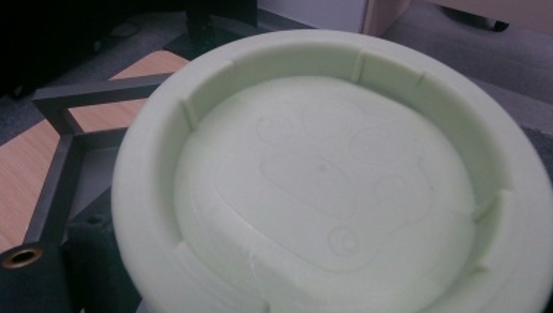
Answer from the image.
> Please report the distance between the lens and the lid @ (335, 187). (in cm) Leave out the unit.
8.1
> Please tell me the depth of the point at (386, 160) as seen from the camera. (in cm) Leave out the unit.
8.5
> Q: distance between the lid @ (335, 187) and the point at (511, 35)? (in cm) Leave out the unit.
212.4
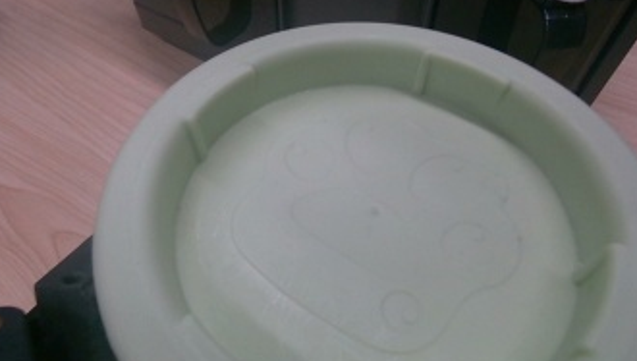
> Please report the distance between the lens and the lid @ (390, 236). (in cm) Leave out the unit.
7.9
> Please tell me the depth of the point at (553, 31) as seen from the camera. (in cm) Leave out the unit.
15.1
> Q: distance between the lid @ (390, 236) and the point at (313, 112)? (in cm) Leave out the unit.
3.6
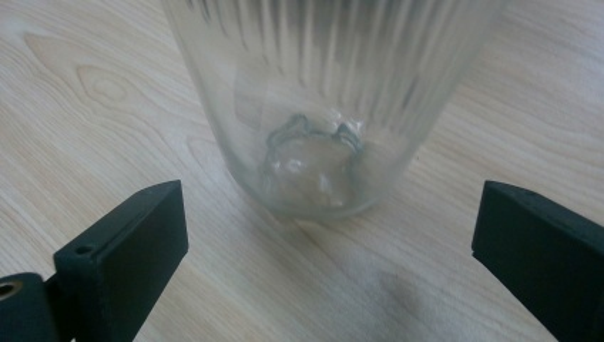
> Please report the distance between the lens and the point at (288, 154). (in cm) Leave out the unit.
16.4
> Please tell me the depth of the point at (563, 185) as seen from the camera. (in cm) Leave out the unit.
15.4
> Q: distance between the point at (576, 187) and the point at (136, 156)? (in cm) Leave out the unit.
22.6
